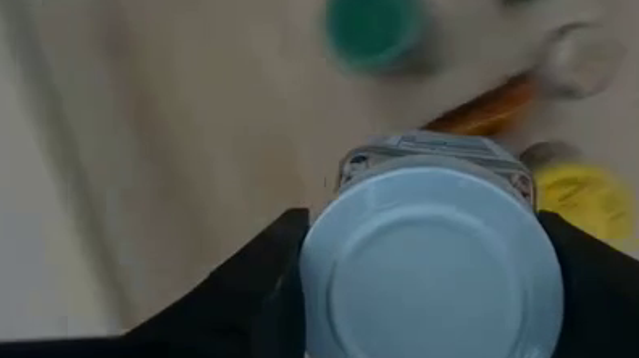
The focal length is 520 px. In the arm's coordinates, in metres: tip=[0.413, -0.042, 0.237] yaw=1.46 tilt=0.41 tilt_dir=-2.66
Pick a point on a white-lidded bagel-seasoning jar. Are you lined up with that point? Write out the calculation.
White-lidded bagel-seasoning jar: pixel (431, 295)
Spot straight below the gripper: (430, 237)
Gap right in the image ~ 0.004 m
Gap up in the image ~ -0.005 m
Image right, in the arm's axes = (cos(yaw), sin(yaw)) = (cos(1.46), sin(1.46)) = (0.111, 0.994)
Image up, in the arm's axes = (-sin(yaw), cos(yaw)) = (-0.994, 0.111)
Move = gap right * image right + gap up * image up = 0.004 * (0.111, 0.994) + (-0.005) * (-0.994, 0.111) = (0.005, 0.003) m
Goal = tip + move = (0.413, -0.042) + (0.005, 0.003) = (0.418, -0.039) m
Length of the move = sqrt(0.005**2 + 0.003**2) = 0.006 m
Lined up (within 0.02 m)? 0.006 < 0.02, so yes
